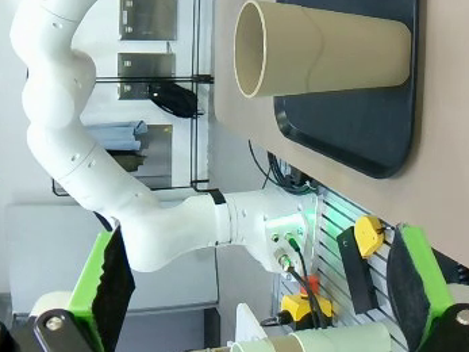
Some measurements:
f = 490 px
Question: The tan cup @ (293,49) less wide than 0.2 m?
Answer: yes

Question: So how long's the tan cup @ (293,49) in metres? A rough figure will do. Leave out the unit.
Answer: 0.17

